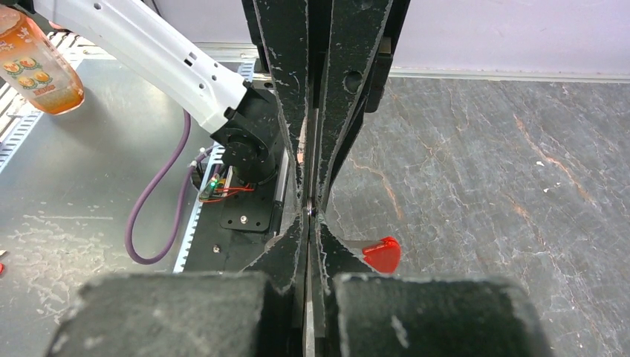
The estimated depth of pixel column 47, row 132 from the camera is 56 centimeters.
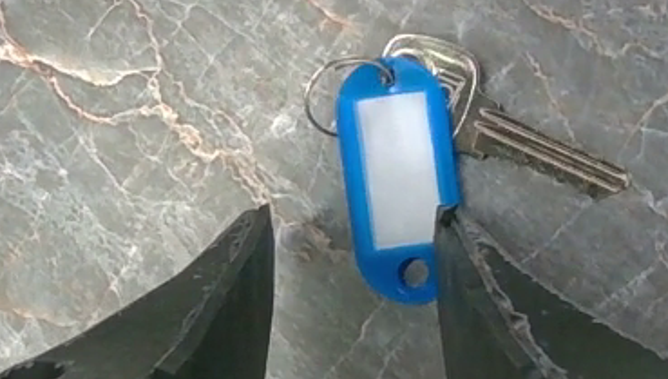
The estimated depth of pixel column 424, row 370 from the camera is 16 centimeters.
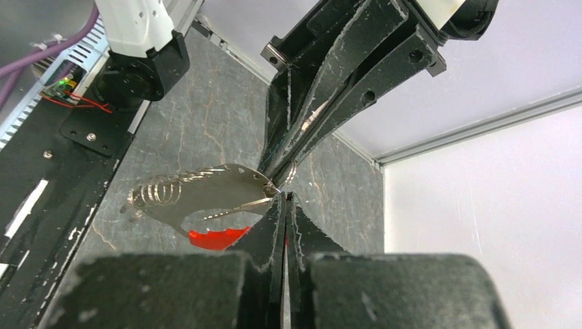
The estimated depth of pixel column 225, row 75 from the camera is 61 centimeters.
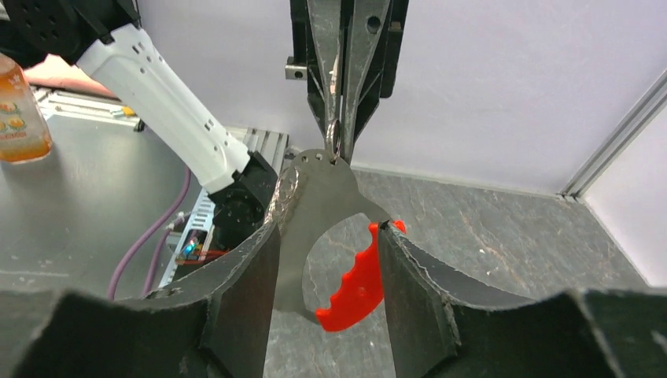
The estimated depth of pixel column 531, row 227 from the camera is 69 centimeters.
